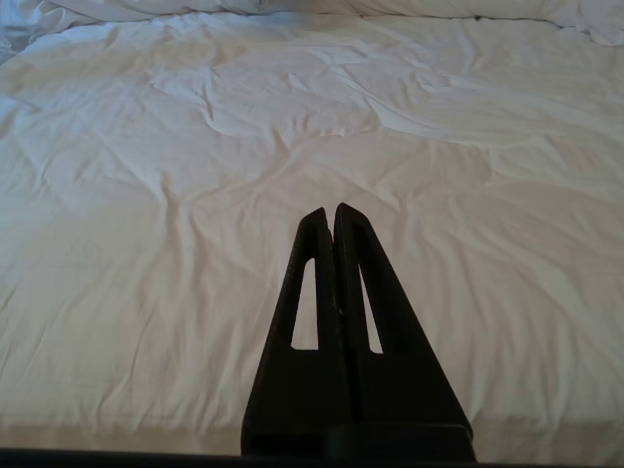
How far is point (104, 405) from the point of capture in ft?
1.264

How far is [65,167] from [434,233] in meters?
0.542

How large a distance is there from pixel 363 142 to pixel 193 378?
44.9 cm

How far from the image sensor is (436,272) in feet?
1.558

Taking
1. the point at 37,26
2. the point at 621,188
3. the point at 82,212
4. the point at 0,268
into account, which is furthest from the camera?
the point at 37,26

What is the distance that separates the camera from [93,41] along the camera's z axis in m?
1.004

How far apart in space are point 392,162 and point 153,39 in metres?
0.736

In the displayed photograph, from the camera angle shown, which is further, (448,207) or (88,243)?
(448,207)

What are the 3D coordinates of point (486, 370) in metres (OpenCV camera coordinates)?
(0.166, 0.130, 0.405)

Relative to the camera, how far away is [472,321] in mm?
432

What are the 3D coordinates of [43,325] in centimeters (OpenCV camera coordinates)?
(-28.3, 9.6, 42.4)

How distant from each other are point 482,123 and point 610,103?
25.1 centimetres

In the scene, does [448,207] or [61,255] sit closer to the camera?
[61,255]

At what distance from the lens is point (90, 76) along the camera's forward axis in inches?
33.67

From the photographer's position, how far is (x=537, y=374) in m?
0.407

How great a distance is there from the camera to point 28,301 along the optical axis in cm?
44.2

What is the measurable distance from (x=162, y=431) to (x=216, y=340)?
0.094 metres

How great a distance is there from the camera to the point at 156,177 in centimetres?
60.4

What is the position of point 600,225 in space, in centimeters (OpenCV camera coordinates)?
(36.0, -1.1, 53.7)

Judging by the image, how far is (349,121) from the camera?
0.731m

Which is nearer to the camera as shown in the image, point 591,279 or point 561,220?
point 591,279

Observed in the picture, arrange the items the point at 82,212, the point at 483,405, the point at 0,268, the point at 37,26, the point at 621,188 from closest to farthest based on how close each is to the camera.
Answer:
the point at 483,405 → the point at 0,268 → the point at 82,212 → the point at 621,188 → the point at 37,26

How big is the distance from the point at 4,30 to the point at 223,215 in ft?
3.410
